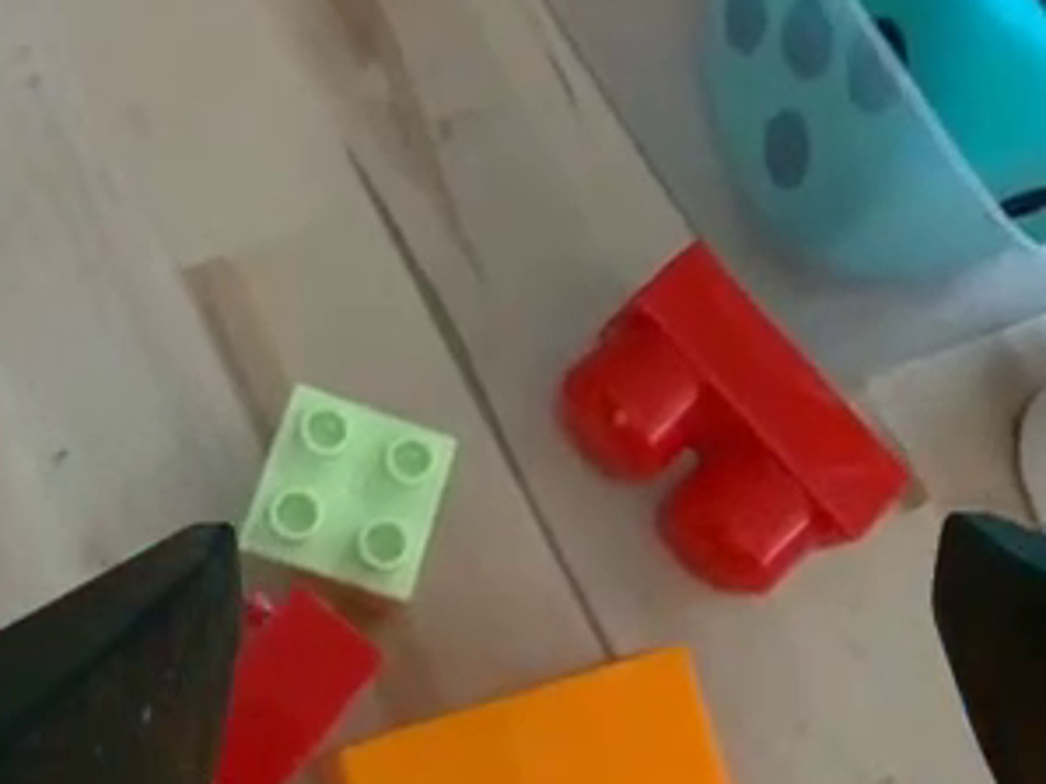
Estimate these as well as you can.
Scanning sideways across the image, starting from which edge, right or left, would the small red block at pixel (x=288, y=694) turn up later? Answer: right
Knock the light green block at pixel (x=348, y=488) into the orange block at pixel (x=547, y=782): which way does the orange block at pixel (x=547, y=782) go on camera, right or left? Answer: right
If the photo were rotated 360 degrees, which side would the small red block at pixel (x=288, y=694) end up on, right or left? Answer: left
If the photo were rotated 90 degrees clockwise, would the light green block at pixel (x=348, y=488) appear below or above the orange block at pixel (x=547, y=782)? Answer: above
